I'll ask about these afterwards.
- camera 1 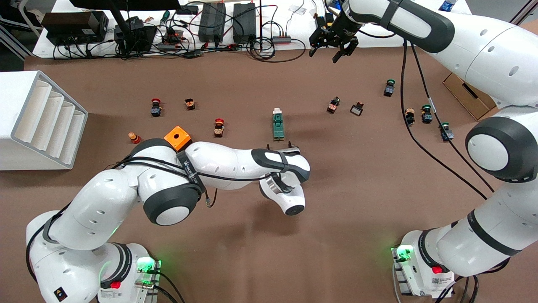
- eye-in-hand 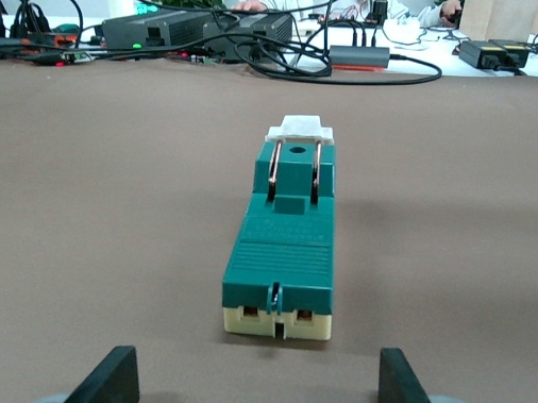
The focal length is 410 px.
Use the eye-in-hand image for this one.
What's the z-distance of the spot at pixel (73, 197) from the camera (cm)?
28.2

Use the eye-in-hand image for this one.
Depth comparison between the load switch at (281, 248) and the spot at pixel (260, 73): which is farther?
spot at pixel (260, 73)

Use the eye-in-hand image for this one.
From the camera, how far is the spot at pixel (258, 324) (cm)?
16.6

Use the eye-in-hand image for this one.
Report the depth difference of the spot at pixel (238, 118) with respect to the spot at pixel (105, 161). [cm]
9.0

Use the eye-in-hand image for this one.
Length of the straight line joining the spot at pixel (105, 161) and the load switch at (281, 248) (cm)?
21.4

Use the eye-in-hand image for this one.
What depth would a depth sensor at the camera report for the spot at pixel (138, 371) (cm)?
15.6

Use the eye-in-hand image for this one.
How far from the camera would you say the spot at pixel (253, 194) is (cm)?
21.4

